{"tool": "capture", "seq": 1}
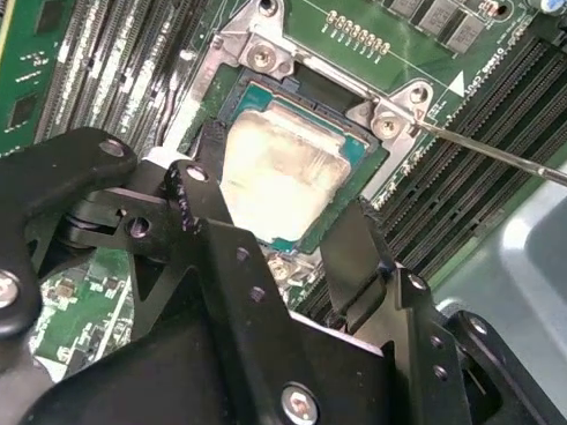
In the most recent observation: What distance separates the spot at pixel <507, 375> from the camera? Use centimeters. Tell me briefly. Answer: About 10.2 cm.
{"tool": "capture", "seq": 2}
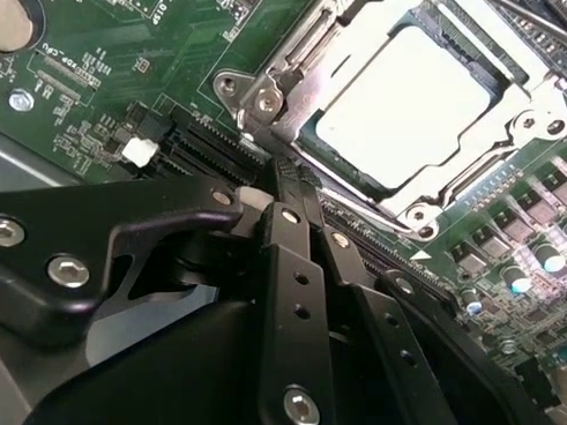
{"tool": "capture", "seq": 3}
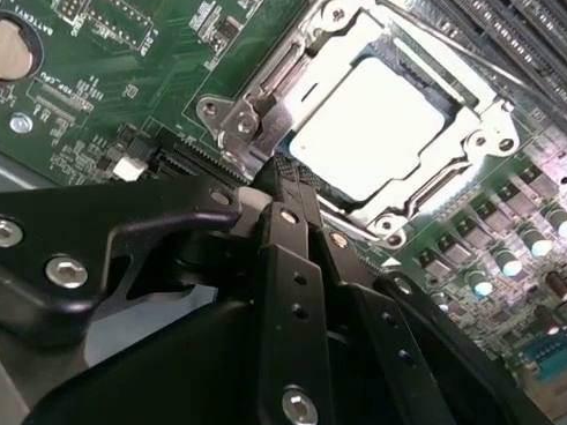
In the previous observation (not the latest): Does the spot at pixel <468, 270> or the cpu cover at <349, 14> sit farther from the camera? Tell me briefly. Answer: Probably the spot at pixel <468, 270>.
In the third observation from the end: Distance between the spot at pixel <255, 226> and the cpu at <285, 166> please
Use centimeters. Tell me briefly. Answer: Somewhere around 2.6 cm.
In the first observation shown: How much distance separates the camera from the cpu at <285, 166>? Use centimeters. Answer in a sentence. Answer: It's 15.4 cm away.
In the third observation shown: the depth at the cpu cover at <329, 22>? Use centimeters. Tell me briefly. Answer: Somewhere near 14.1 cm.
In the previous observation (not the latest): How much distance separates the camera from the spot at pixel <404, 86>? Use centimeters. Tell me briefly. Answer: 14.0 cm or so.
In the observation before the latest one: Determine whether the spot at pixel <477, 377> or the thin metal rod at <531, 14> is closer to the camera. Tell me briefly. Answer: Should be the spot at pixel <477, 377>.
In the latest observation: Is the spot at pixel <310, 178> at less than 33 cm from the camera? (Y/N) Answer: Y
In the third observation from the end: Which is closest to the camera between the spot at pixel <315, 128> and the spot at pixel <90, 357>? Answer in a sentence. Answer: The spot at pixel <315, 128> is closer.
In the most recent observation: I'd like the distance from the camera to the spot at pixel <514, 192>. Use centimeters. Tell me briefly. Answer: Close to 18.1 cm.
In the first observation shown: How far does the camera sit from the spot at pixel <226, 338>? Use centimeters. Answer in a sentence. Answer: It's 7.0 cm away.
